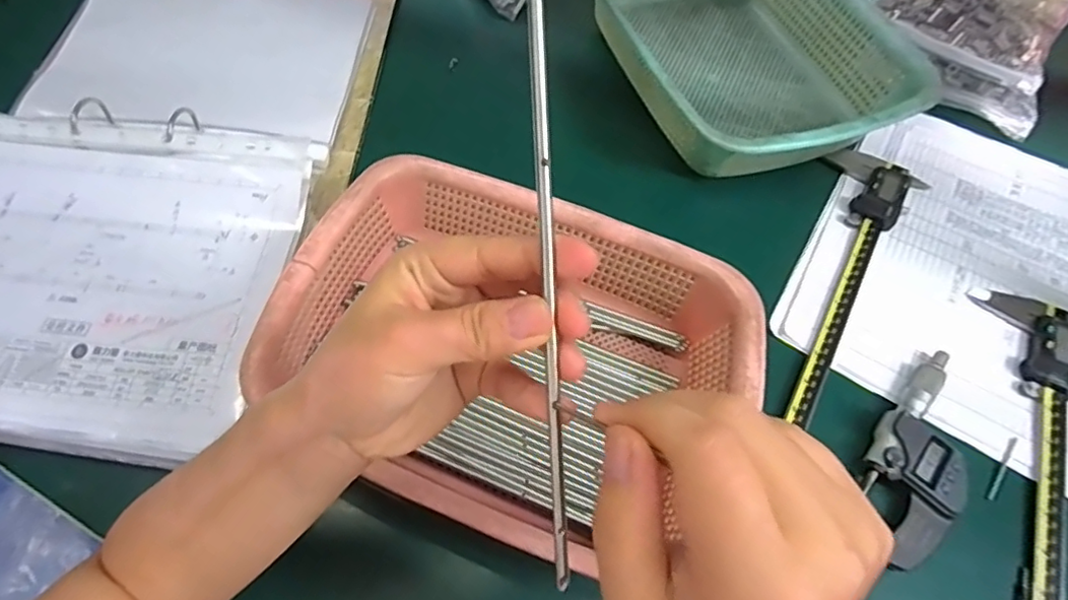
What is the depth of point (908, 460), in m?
0.385
